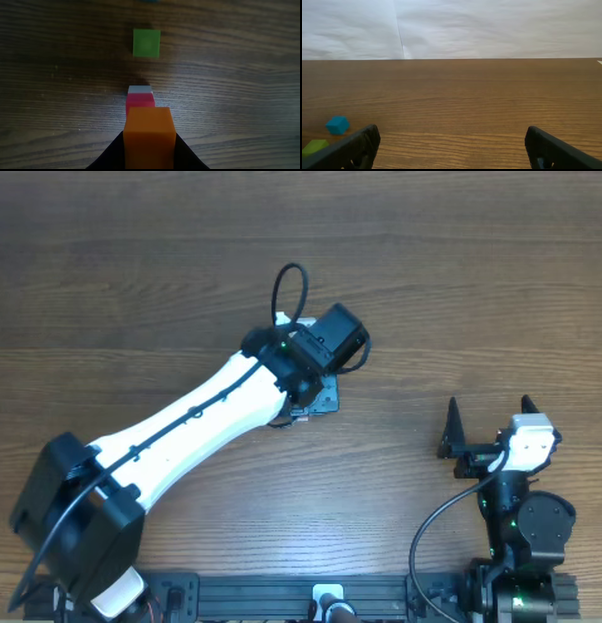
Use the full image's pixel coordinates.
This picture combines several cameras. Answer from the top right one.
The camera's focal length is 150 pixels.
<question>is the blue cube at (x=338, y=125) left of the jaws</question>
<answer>yep</answer>
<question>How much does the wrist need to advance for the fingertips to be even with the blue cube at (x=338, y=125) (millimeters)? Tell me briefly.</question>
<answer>Around 157 mm to go.</answer>
